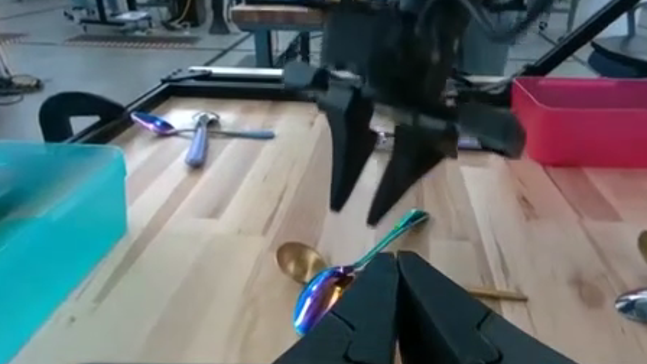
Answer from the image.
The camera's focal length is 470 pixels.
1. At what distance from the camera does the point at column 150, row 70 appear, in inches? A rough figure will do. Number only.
158
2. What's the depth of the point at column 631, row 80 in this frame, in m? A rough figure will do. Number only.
0.55
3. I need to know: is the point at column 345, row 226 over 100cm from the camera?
no
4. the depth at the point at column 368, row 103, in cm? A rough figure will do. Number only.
34
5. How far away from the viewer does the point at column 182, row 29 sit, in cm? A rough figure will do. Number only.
538
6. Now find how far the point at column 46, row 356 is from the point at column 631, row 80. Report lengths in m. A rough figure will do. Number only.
0.65
